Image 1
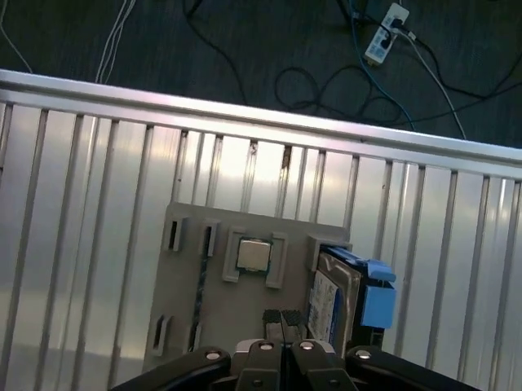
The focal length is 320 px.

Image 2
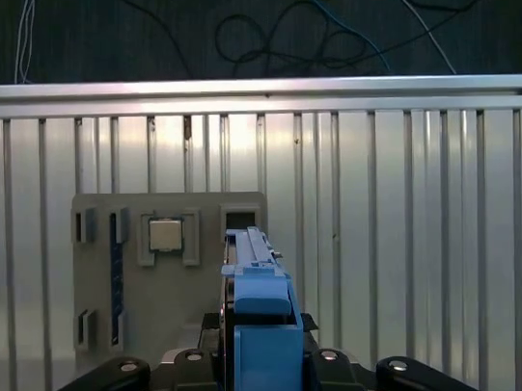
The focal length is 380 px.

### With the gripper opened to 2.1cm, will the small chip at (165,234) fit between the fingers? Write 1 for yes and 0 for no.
0

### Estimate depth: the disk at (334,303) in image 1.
The depth at the disk at (334,303) in image 1 is 25.7cm.

